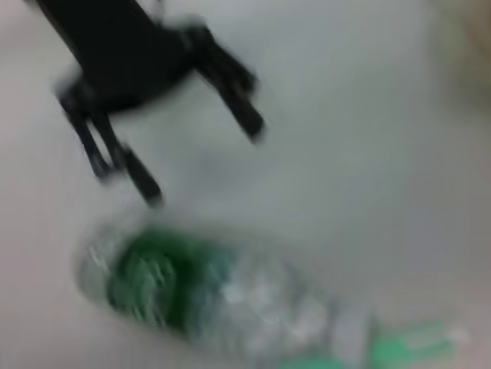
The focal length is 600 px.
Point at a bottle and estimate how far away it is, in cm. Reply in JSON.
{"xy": [232, 299], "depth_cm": 32.6}
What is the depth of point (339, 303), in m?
0.360
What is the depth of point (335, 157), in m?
0.419
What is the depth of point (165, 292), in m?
0.327
